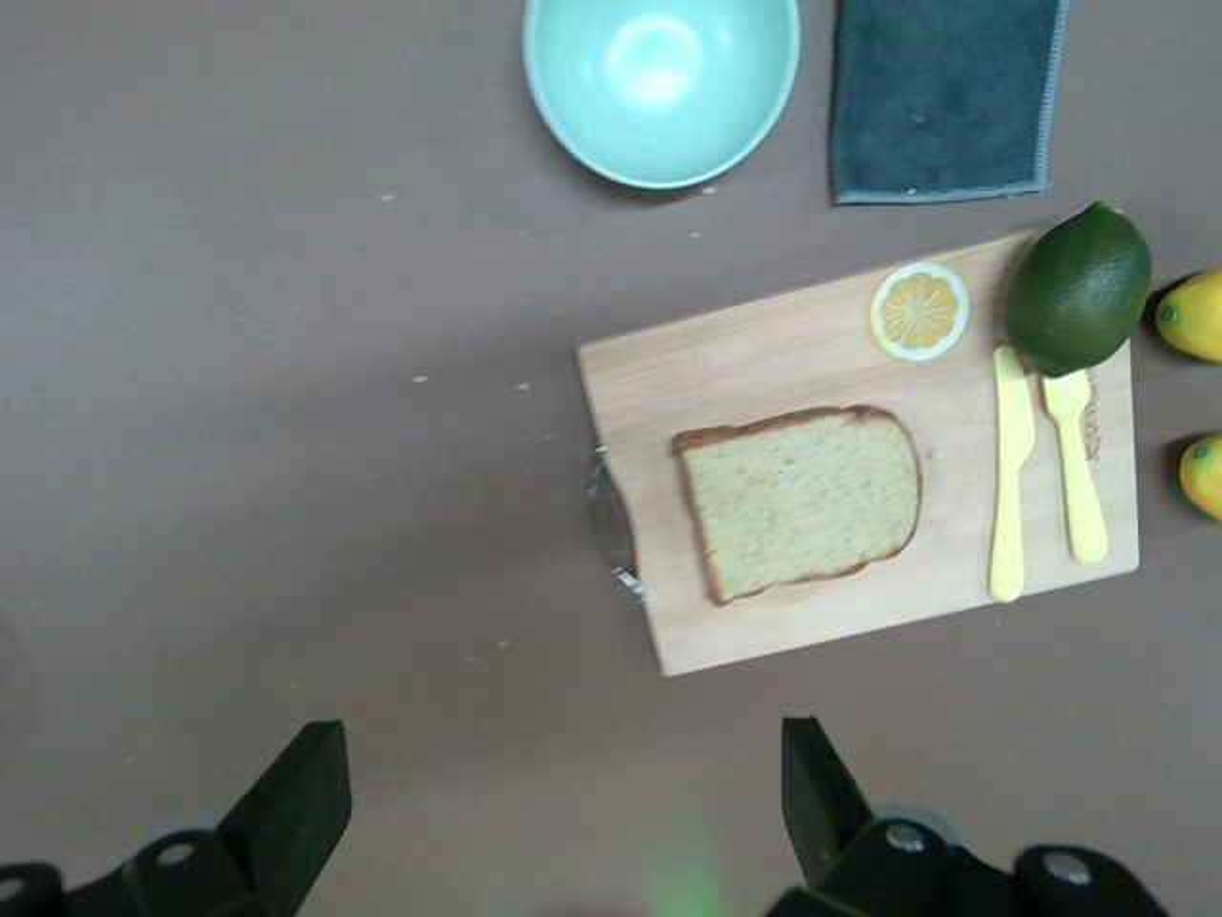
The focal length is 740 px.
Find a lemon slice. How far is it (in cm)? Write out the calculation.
Location: (919, 310)
Opposite edges: (908, 357), (931, 263)
Size in pixels = sqrt((931 - 908)^2 + (357 - 263)^2) = 97 px
True size: about 5.7 cm
Depth = focal length * true size / size in pixels = 740 * 5.7 / 97 = 43.5 cm
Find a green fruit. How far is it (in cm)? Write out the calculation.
Location: (1075, 304)
Opposite edges: (1033, 248), (1125, 340)
Size in pixels = sqrt((1125 - 1033)^2 + (340 - 248)^2) = 130 px
True size: about 6.9 cm
Depth = focal length * true size / size in pixels = 740 * 6.9 / 130 = 39.3 cm
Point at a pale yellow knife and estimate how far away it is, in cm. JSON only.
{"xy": [1016, 421], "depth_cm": 46.3}
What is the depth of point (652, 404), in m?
0.462
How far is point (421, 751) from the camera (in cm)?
54.3
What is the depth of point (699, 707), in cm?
53.4
